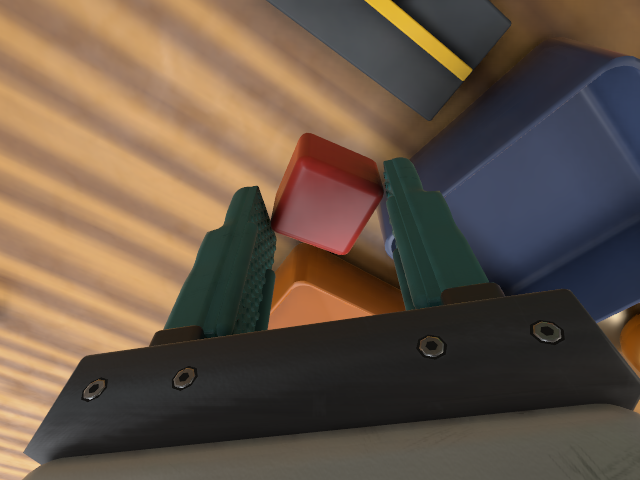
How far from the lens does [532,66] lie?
0.217 m

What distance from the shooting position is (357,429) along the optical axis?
0.175 ft

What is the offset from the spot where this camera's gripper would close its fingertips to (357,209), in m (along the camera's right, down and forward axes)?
(0.012, 0.004, -0.012)

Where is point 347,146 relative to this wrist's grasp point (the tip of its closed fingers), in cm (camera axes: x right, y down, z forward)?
(1.8, -5.4, 11.9)

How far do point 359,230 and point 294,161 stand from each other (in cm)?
3.7

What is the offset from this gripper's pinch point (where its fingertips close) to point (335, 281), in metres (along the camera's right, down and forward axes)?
(0.010, 0.049, 0.146)

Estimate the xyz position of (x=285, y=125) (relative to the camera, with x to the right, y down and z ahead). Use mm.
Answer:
(-25, -82, 262)

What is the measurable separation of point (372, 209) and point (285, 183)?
3.5 cm

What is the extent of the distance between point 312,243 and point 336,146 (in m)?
0.041

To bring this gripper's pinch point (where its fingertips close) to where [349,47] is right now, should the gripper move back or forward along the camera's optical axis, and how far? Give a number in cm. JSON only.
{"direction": "forward", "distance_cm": 6.9}

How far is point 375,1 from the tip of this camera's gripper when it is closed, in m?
0.126

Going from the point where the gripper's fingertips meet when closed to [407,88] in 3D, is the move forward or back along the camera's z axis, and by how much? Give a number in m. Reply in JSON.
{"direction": "forward", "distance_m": 0.083}

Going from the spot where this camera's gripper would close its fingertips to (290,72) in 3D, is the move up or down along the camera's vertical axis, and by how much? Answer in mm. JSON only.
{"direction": "up", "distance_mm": 95}

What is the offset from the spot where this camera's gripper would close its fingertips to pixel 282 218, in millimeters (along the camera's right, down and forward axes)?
(-17, 7, -10)

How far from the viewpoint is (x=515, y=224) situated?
30.4 centimetres

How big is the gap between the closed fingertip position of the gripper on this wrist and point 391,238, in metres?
0.093

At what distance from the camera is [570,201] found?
29.0cm

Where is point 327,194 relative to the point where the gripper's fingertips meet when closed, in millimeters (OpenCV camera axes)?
(0, -1, -16)

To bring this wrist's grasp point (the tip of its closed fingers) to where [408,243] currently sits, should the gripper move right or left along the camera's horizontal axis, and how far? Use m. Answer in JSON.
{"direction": "right", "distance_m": 0.021}

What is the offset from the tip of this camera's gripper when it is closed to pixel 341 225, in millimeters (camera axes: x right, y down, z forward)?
(6, 10, -8)
